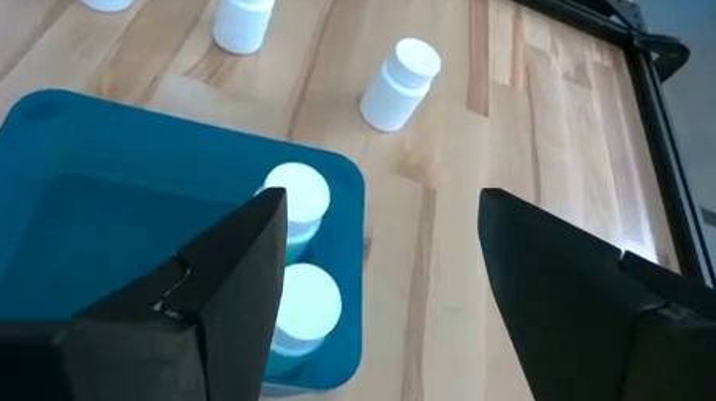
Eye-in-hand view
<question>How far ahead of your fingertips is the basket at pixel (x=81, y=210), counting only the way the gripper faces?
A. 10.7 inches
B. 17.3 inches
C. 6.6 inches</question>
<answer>C</answer>
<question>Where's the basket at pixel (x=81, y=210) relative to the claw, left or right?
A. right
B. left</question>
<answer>B</answer>
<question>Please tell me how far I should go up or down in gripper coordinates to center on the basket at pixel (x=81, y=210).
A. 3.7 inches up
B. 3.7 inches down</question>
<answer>B</answer>
